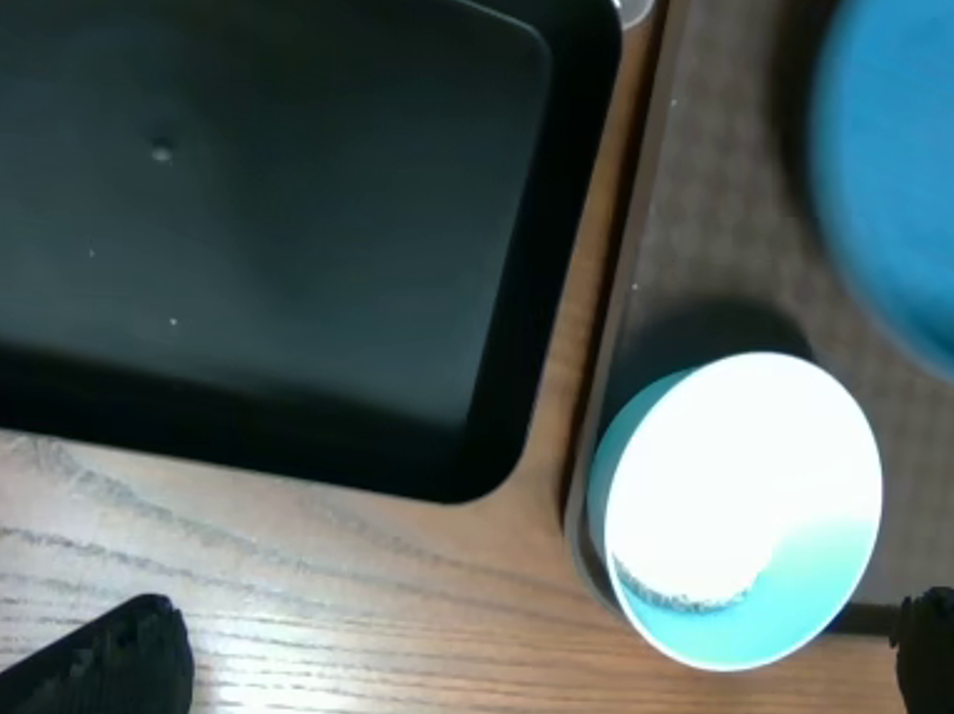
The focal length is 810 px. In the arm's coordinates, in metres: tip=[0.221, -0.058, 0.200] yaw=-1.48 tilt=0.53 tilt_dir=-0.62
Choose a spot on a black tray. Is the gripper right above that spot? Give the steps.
Black tray: pixel (168, 138)
Spot straight below the gripper: (323, 406)
Offset right in the picture ~ -0.049 m
Offset up in the picture ~ 0.091 m
Picture right, in the arm's axes = (cos(yaw), sin(yaw)) = (cos(-1.48), sin(-1.48)) = (0.091, -0.996)
Picture up, in the arm's axes = (-sin(yaw), cos(yaw)) = (0.996, 0.091)
Move = offset right * picture right + offset up * picture up = -0.049 * (0.091, -0.996) + 0.091 * (0.996, 0.091) = (0.086, 0.057) m
Goal = tip + move = (0.221, -0.058) + (0.086, 0.057) = (0.307, -0.001) m
Length of the move = sqrt(0.086**2 + 0.057**2) = 0.103 m
Lined up (within 0.02 m)? 0.103 >= 0.02, so no
